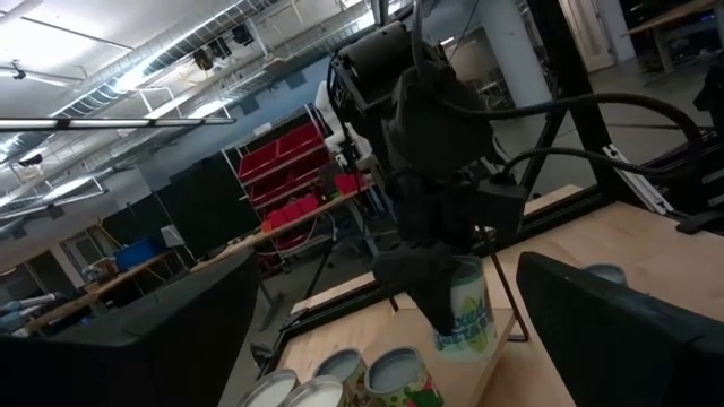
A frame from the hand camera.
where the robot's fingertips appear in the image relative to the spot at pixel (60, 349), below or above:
Above
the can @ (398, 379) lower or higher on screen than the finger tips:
Lower
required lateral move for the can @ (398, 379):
Right
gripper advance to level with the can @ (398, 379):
188 millimetres
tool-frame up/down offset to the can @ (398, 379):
Down 231 millimetres
